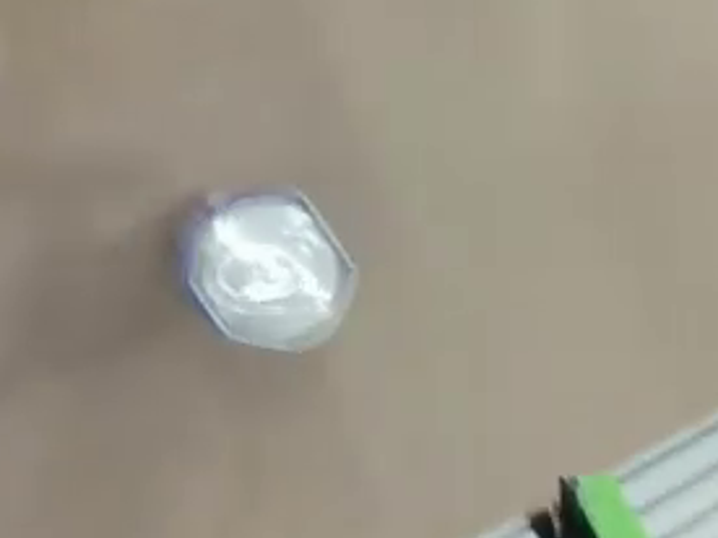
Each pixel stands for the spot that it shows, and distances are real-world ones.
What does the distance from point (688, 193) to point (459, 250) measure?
0.452 feet

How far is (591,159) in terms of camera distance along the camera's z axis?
0.47 meters

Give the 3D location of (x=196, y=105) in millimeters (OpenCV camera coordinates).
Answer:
(-73, -74, 418)

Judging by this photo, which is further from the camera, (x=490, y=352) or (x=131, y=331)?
(x=490, y=352)

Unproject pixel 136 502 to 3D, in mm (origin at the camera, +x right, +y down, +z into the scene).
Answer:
(-102, 110, 422)

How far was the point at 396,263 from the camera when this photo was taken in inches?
17.64

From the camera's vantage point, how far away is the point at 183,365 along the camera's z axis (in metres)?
0.42

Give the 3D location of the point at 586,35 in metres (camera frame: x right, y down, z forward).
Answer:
(0.119, -0.119, 0.468)

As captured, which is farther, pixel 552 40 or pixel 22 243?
pixel 552 40

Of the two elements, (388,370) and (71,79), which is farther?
(388,370)

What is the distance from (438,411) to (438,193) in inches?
4.19

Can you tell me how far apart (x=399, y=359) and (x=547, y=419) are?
0.288ft

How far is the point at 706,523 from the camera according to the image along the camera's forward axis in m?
0.65

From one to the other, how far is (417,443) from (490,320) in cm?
7.0

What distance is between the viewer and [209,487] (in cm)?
43.0

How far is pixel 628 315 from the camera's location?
48.4 centimetres

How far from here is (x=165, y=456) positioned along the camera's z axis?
424 millimetres

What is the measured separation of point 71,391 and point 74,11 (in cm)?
17.3

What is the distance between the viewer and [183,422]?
0.42 m

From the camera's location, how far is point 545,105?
1.521 ft

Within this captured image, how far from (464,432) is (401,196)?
12.1cm
